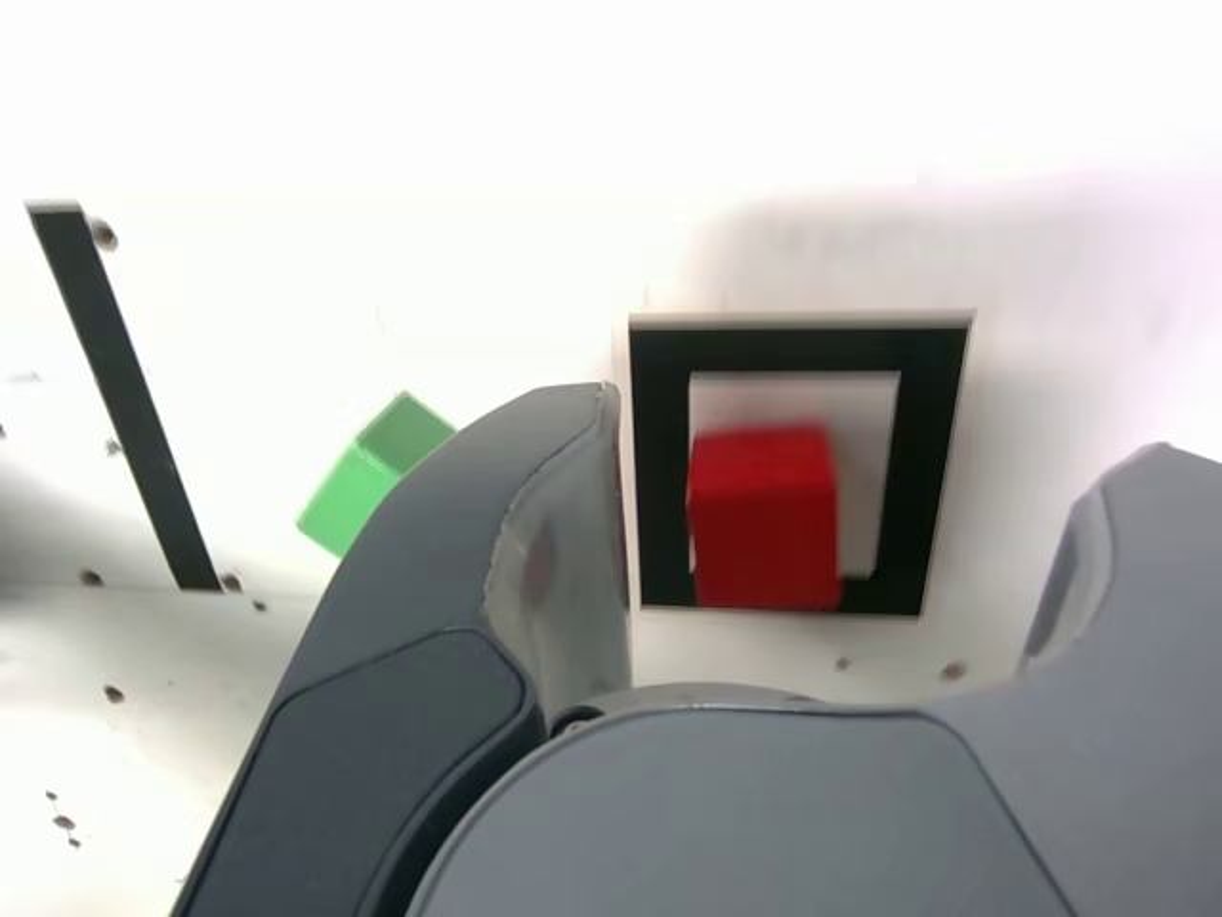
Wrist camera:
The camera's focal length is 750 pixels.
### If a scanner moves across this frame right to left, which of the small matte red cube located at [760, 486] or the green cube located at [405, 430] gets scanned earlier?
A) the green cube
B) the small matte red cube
B)

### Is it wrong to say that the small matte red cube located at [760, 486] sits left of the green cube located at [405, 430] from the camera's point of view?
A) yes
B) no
A)

